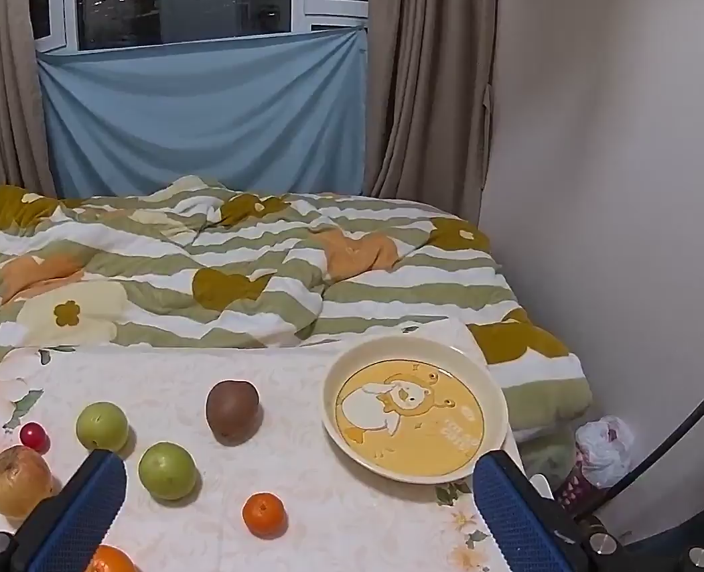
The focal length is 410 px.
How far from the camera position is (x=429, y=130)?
144.9cm

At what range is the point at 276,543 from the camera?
28.7cm

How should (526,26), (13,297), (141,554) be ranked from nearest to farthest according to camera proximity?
(141,554) → (13,297) → (526,26)

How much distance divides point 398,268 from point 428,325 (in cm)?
50.5

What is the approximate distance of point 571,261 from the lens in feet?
3.176

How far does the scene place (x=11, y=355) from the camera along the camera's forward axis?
1.382 ft

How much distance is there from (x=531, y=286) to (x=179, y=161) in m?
1.359

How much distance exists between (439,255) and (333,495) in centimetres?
84.6

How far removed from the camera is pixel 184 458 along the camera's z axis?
307mm

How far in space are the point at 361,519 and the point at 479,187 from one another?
4.444 feet

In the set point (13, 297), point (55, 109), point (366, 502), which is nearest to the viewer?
point (366, 502)

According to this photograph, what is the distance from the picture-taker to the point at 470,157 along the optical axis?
1.416 metres

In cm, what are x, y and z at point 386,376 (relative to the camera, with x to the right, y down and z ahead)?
(4.0, 10.2, 46.2)

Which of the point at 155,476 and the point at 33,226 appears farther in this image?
the point at 33,226

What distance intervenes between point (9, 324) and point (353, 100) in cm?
138.0

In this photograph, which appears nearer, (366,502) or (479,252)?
(366,502)

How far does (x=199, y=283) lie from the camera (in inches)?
33.19

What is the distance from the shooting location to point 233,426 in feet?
1.179

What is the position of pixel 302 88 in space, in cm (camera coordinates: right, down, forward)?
(-16.6, -76.1, 144.3)

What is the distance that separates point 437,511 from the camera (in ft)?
1.074

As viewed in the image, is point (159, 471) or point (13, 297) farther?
point (13, 297)

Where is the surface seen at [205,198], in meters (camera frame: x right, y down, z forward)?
(-0.460, -0.290, 1.243)

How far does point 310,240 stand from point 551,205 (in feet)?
2.217
